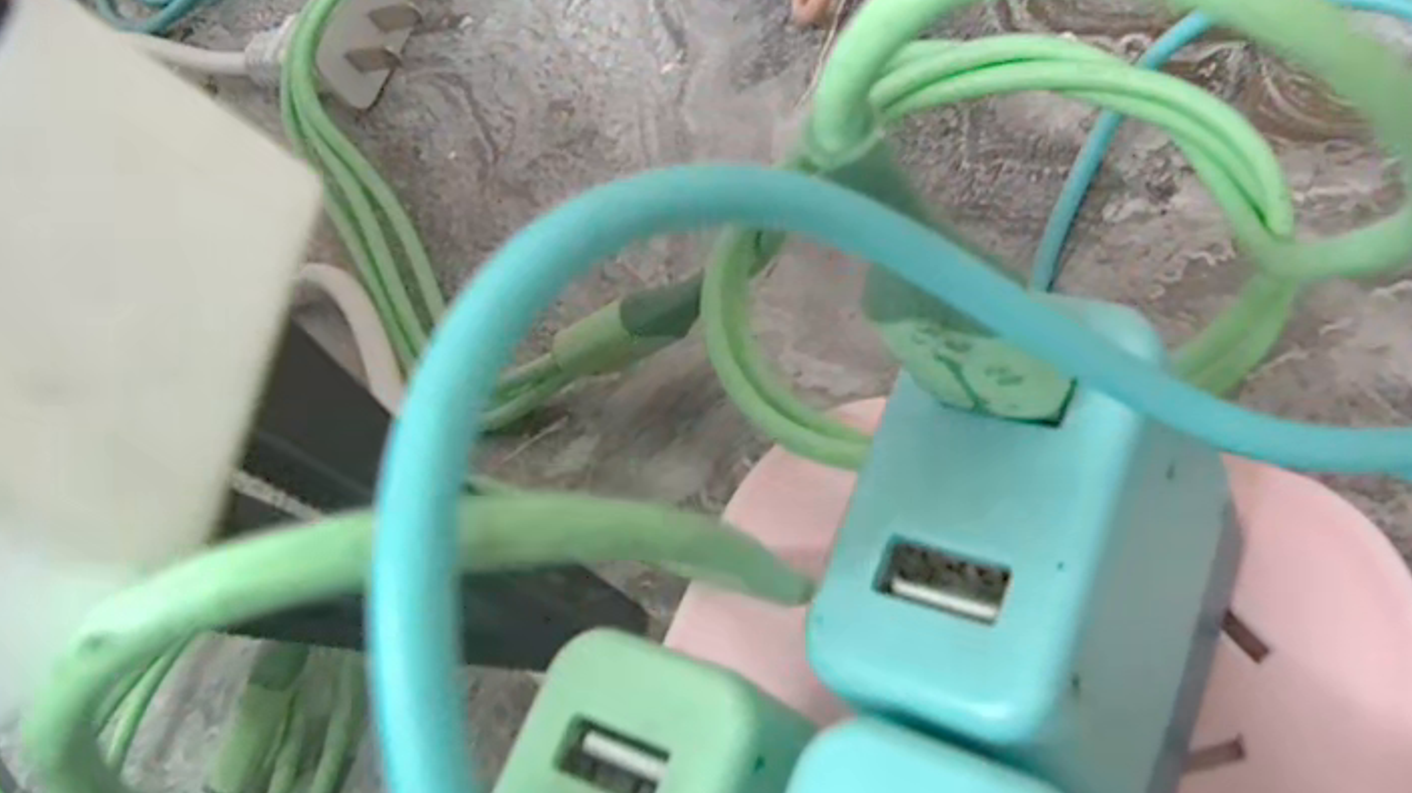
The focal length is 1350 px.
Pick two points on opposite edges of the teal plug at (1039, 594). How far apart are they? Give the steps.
Actual size ≈ 3.9 cm
Edges: (843, 522), (1212, 659)
Apparent size = √((1212 − 843)² + (659 − 522)²) = 394 px
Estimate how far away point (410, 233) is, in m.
0.297
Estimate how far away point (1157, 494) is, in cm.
12.5
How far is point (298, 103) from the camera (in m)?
0.314
